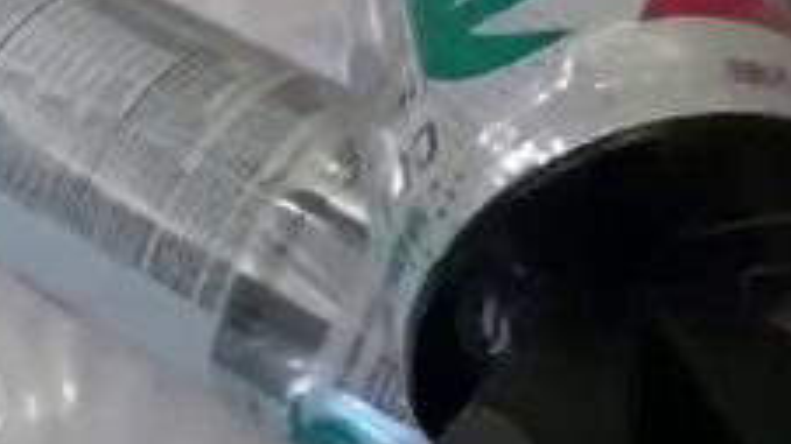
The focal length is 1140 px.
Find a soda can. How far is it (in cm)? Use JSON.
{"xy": [113, 148], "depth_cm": 17.7}
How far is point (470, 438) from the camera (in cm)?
6.9
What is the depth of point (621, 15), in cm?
10.7
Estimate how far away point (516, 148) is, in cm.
9.9
